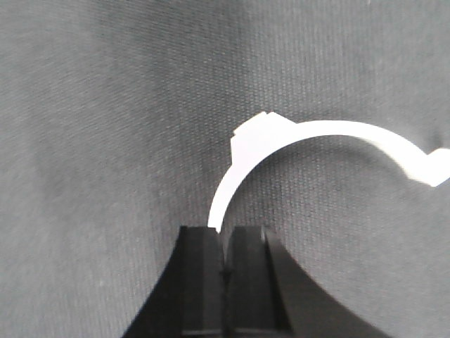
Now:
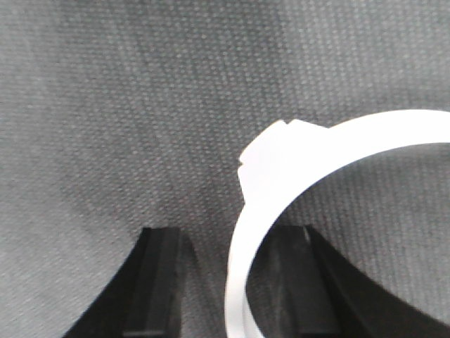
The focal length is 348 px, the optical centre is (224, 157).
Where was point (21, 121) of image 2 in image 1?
[88, 85]
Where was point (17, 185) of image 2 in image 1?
[72, 129]
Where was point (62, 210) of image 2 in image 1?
[100, 153]
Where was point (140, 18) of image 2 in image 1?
[185, 35]
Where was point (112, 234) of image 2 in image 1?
[131, 177]
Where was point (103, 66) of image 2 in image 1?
[154, 59]
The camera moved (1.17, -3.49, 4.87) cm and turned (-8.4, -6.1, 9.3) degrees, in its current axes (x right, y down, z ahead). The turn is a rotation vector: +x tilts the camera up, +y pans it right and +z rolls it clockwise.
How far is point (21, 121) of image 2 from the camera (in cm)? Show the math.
Match in image 1: (88, 85)
Lens distortion: small
Corrected for the turn = (88, 85) rotated by (8.4, 6.1, -9.3) degrees = (111, 54)
Disparity in x = 111 − 21 = 90 px
Pixels from centre = 111 − 224 = -113 px
Depth = (focal length × move right − pixels from centre × move ahead) / disparity = (348 × 1.17 − (-113) × 4.87) / 90 = (407.16 − (-550.31)) / 90 = 957.47 / 90 = 10.6 cm
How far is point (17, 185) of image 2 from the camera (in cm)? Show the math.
Match in image 1: (72, 129)
Lens distortion: small
Corrected for the turn = (72, 129) rotated by (8.4, 6.1, -9.3) degrees = (106, 101)
Disparity in x = 106 − 17 = 89 px
Pixels from centre = 106 − 224 = -118 px
Depth = (focal length × move right − pixels from centre × move ahead) / disparity = (348 × 1.17 − (-118) × 4.87) / 89 = (407.16 − (-574.66)) / 89 = 981.82 / 89 = 11.0 cm
